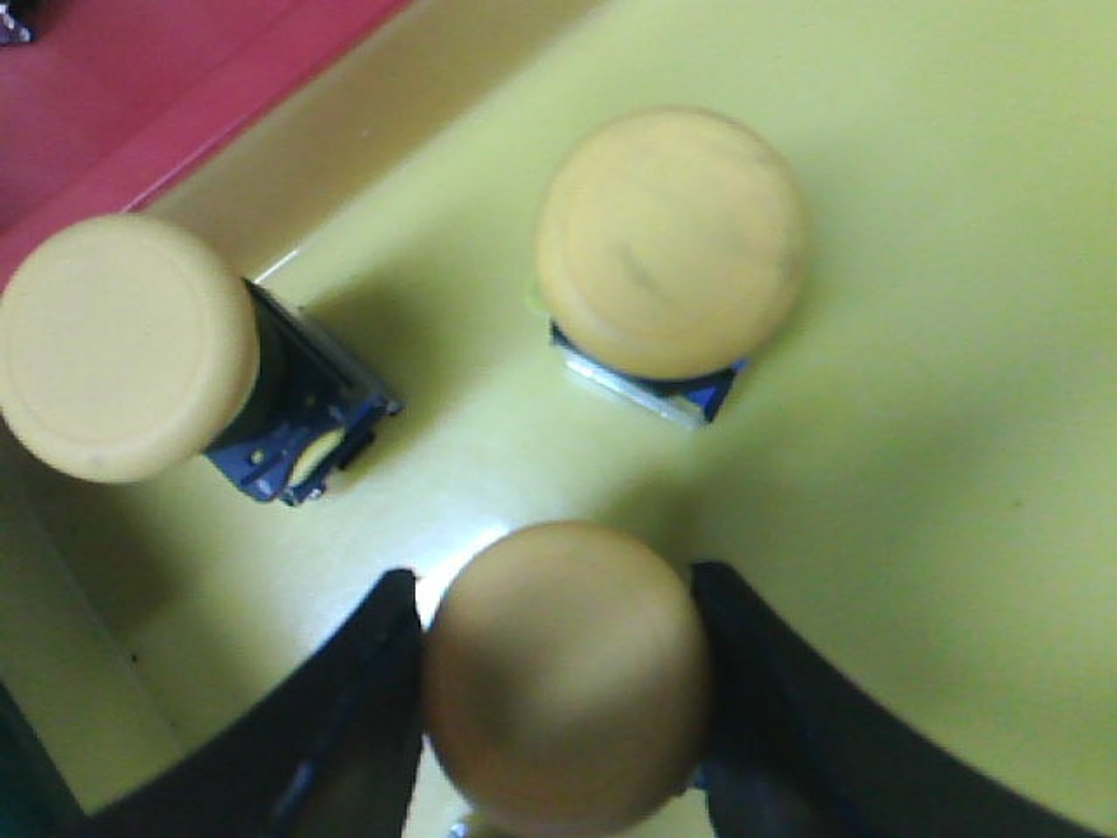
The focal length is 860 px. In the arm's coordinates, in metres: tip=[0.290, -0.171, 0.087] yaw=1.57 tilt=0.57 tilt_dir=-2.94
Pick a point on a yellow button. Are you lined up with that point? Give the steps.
Yellow button: at (568, 678)
Going straight down, the gripper lands at: (574, 634)
Error right in the image ≈ 0.002 m
Error up in the image ≈ -0.004 m
Image right, in the arm's axes = (cos(yaw), sin(yaw)) = (cos(1.57), sin(1.57)) = (0.001, 1.000)
Image up, in the arm's axes = (-sin(yaw), cos(yaw)) = (-1.000, 0.001)
Move = error right · image right + error up · image up = 0.002 · (0.001, 1.000) + (-0.004) · (-1.000, 0.001) = (0.004, 0.002) m
Target = tip + move = (0.290, -0.171) + (0.004, 0.002) = (0.294, -0.169) m
Length of the move = √(0.004² + 0.002²) = 0.004 m
Lined up (within 0.02 m)? 0.004 < 0.02, so yes
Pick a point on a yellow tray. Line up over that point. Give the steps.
Yellow tray: at (925, 454)
Going straight down, the gripper lands at: (574, 634)
Error right in the image ≈ 0.067 m
Error up in the image ≈ 0.031 m
Image right, in the arm's axes = (cos(yaw), sin(yaw)) = (cos(1.57), sin(1.57)) = (0.001, 1.000)
Image up, in the arm's axes = (-sin(yaw), cos(yaw)) = (-1.000, 0.001)
Move = error right · image right + error up · image up = 0.067 · (0.001, 1.000) + 0.031 · (-1.000, 0.001) = (-0.031, 0.067) m
Target = tip + move = (0.290, -0.171) + (-0.031, 0.067) = (0.259, -0.104) m
Length of the move = √((-0.031)² + 0.067²) = 0.074 m
Lined up before moving (within 0.02 m)? 0.074 ≥ 0.02, so no
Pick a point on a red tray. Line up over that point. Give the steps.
Red tray: at (159, 89)
Going straight down, the gripper lands at: (574, 634)
Error right in the image ≈ -0.106 m
Error up in the image ≈ 0.125 m
Image right, in the arm's axes = (cos(yaw), sin(yaw)) = (cos(1.57), sin(1.57)) = (0.001, 1.000)
Image up, in the arm's axes = (-sin(yaw), cos(yaw)) = (-1.000, 0.001)
Move = error right · image right + error up · image up = -0.106 · (0.001, 1.000) + 0.125 · (-1.000, 0.001) = (-0.125, -0.106) m
Target = tip + move = (0.290, -0.171) + (-0.125, -0.106) = (0.165, -0.277) m
Length of the move = √((-0.125)² + (-0.106)²) = 0.164 m
Lined up before moving (within 0.02 m)? 0.164 ≥ 0.02, so no
